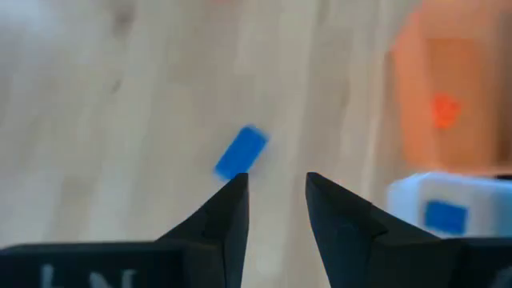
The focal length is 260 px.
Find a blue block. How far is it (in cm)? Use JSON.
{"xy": [241, 152], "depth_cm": 30.0}
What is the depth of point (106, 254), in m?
0.034
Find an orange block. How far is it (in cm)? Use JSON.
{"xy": [445, 110], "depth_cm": 30.0}
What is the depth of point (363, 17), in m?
0.341
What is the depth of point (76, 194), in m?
0.315
